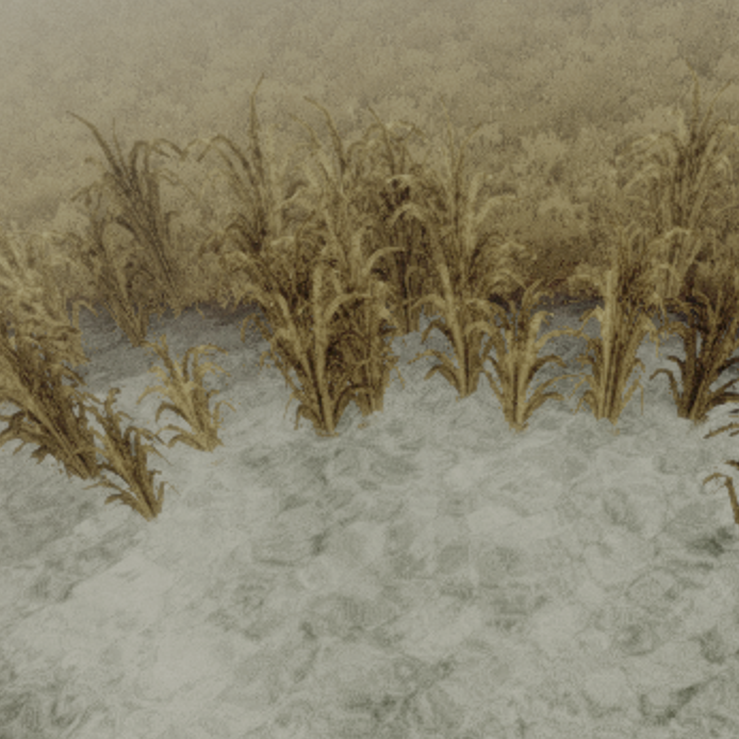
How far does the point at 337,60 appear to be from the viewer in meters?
12.6

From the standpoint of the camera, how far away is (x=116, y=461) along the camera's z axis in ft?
14.8

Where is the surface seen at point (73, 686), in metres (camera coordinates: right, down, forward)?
(-1.94, 2.09, 4.18)

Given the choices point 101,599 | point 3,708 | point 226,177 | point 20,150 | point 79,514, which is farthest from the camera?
point 20,150

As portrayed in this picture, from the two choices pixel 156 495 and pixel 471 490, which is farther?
pixel 156 495

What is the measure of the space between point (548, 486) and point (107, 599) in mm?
3340

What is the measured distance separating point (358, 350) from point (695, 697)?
3237 mm

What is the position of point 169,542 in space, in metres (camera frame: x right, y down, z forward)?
(-1.54, 1.35, 5.07)

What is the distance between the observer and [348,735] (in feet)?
12.3

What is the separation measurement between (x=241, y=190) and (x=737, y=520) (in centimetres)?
492

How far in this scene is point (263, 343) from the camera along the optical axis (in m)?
6.88

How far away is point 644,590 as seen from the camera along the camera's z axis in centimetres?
430

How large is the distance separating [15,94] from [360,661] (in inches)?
551

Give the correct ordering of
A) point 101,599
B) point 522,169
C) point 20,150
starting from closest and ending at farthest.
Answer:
point 101,599 → point 522,169 → point 20,150

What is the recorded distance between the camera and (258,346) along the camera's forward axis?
6868 mm

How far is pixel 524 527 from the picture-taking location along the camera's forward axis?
4793 millimetres

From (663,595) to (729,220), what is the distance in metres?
4.19

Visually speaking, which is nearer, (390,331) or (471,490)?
(471,490)

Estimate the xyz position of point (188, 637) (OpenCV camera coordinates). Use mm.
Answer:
(-1229, 1832, 4384)

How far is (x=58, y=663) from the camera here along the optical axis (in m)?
4.33

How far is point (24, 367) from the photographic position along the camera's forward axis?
4922mm

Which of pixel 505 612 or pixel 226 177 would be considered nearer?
pixel 505 612

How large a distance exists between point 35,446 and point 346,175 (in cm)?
363
